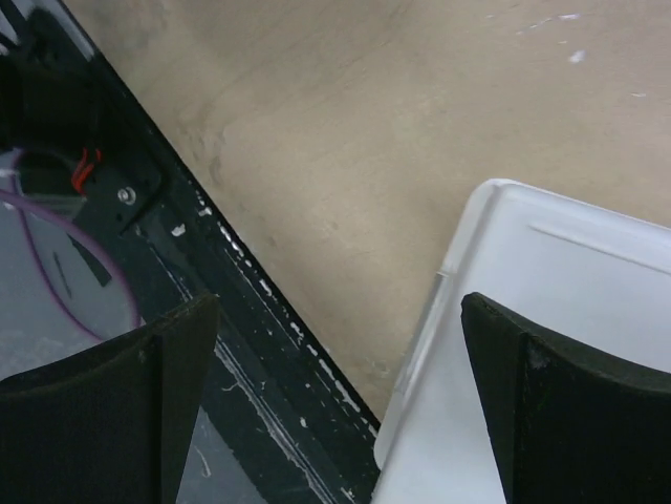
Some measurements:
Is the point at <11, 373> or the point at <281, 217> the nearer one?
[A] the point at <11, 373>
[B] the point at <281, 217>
B
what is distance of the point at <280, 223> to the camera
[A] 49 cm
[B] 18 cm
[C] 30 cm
C
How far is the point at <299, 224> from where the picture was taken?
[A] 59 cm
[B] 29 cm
B
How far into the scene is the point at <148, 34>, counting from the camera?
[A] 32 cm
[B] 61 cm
A
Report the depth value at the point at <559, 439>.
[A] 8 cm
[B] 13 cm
A
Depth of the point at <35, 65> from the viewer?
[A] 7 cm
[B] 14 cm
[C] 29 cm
C
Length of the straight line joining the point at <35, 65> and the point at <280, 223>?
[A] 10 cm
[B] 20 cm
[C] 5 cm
B
